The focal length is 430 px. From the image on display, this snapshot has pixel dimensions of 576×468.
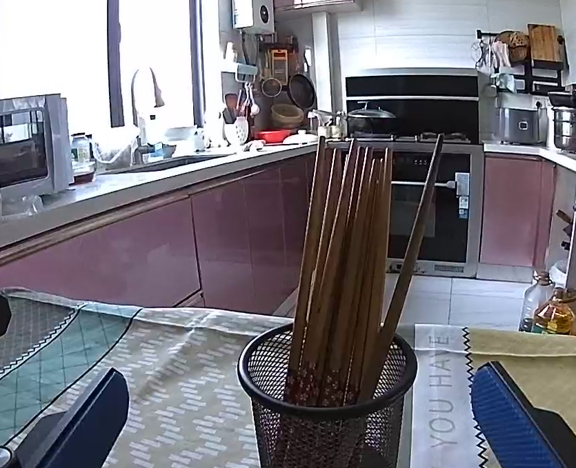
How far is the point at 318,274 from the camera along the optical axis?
0.807 feet

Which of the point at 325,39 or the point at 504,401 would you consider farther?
the point at 325,39

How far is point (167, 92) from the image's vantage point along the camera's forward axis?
7.218 feet

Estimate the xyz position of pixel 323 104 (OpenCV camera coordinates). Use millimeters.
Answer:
(250, -918, 2896)

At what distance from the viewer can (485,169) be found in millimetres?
2145

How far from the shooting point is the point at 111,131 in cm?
157.0

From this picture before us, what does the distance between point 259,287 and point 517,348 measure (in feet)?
4.72

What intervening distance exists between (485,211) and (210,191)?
1613 millimetres

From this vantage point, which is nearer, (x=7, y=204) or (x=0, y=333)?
(x=0, y=333)

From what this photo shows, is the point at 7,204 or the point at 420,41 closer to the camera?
the point at 7,204

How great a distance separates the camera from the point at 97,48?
1637 mm

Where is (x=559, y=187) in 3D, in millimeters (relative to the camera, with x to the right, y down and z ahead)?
(1289, -238, 1710)

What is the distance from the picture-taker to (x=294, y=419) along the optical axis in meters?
0.17

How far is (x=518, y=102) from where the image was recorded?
2.40 metres

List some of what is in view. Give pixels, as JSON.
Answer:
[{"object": "round black wire-mesh holder", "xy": [330, 430]}]

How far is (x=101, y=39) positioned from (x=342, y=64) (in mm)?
1727

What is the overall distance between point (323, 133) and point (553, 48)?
1.70 metres

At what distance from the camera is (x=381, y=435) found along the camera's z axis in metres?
0.18
